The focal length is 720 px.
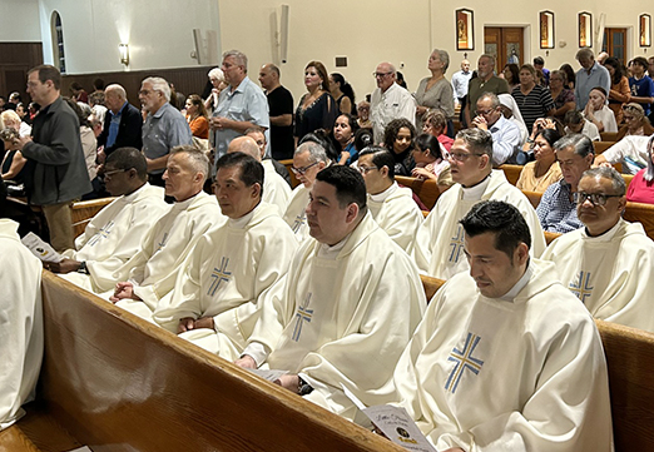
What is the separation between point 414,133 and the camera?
599 cm

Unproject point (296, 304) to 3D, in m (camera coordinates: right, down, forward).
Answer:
(-0.12, 0.32, 3.01)

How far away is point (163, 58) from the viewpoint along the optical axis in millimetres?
11552

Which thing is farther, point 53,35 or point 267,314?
point 53,35

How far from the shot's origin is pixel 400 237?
4.44 m

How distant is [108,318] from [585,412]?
1.63 m

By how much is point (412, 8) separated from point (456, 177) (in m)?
8.65

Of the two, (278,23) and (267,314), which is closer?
(267,314)

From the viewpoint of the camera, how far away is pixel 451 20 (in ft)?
41.7

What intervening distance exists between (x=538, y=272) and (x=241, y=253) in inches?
64.2

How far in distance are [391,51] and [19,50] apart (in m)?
11.0

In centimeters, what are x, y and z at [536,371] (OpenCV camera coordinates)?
(60, 42, 205)

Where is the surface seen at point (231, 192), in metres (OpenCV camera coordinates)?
(-0.46, -0.17, 3.50)

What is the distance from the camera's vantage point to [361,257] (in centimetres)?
280

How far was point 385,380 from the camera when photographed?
8.78 feet

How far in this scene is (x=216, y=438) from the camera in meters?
2.11

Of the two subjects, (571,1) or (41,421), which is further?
(571,1)

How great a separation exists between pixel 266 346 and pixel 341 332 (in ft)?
1.31

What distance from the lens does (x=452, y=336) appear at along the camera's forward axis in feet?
7.75

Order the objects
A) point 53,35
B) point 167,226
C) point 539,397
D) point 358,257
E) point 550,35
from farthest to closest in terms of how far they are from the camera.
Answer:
1. point 53,35
2. point 550,35
3. point 167,226
4. point 358,257
5. point 539,397

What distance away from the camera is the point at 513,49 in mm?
14442

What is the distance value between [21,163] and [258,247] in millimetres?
3769

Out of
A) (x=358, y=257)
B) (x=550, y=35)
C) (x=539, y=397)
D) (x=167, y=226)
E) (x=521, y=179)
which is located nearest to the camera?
(x=539, y=397)
